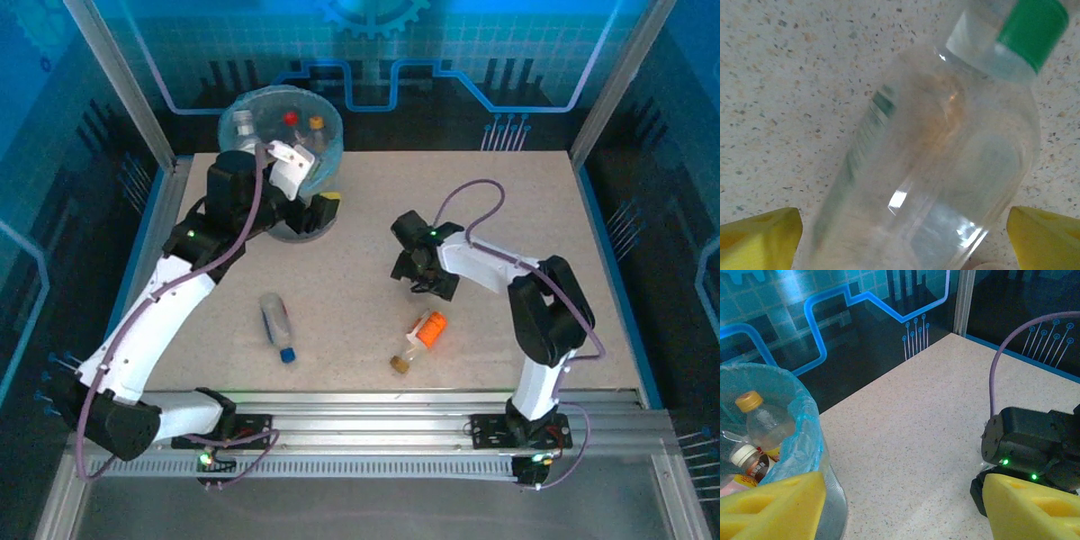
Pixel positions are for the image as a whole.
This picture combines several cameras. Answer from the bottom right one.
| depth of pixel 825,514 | 0.313 metres |
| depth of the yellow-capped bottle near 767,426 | 0.326 metres |
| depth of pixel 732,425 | 0.351 metres |
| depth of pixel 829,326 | 0.514 metres |
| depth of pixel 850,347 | 0.583 metres |
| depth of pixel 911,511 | 0.423 metres |
